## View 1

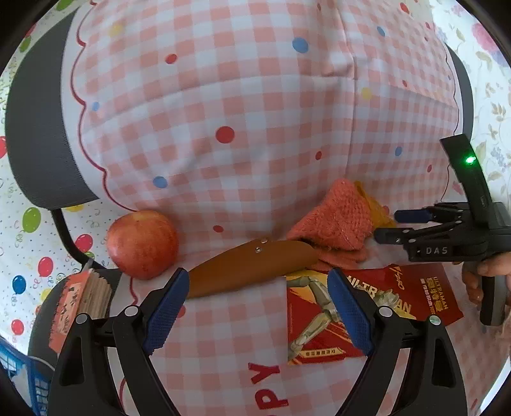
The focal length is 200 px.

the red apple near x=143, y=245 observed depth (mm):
163
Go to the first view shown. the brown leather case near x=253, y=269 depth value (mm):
174
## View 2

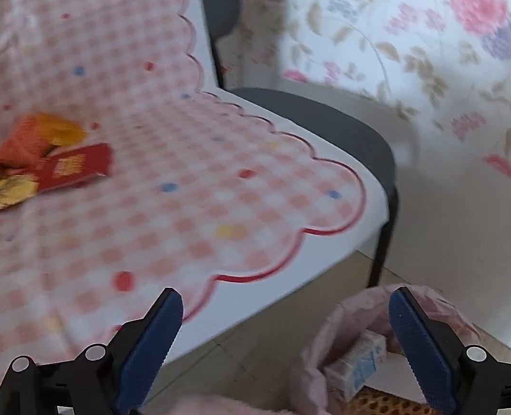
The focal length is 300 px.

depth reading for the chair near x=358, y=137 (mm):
321
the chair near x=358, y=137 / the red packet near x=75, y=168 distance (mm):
318
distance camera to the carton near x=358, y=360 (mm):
378
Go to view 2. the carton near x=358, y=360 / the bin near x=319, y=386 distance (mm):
117
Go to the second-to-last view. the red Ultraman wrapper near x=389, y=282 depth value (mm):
147
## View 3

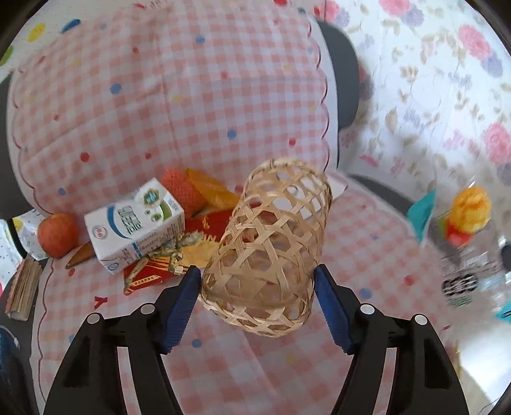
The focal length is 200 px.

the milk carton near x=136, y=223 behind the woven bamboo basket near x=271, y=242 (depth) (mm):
77
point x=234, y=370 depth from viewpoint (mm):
114
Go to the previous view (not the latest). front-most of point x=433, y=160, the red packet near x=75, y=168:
red packet near x=75, y=168
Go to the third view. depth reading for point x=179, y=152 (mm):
271
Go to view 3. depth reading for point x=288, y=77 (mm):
279
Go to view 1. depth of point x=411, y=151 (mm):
204
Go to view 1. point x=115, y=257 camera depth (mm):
156
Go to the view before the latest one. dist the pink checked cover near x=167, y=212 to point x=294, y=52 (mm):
558
